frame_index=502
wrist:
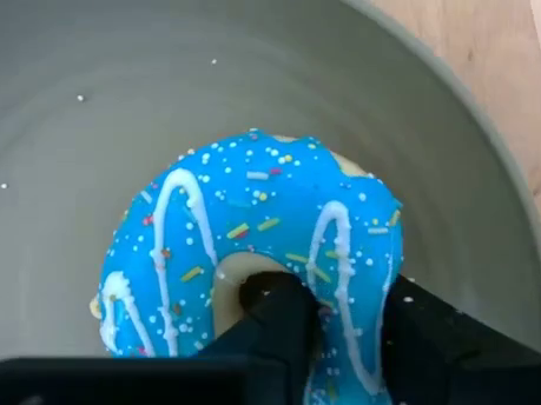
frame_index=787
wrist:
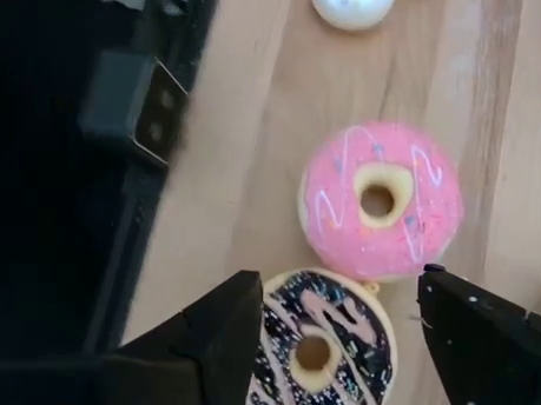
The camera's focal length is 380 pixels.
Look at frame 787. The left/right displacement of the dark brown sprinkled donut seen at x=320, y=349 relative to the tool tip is 0.3 centimeters left.
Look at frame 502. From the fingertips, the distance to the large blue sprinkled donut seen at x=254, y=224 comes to 3.7 centimeters.
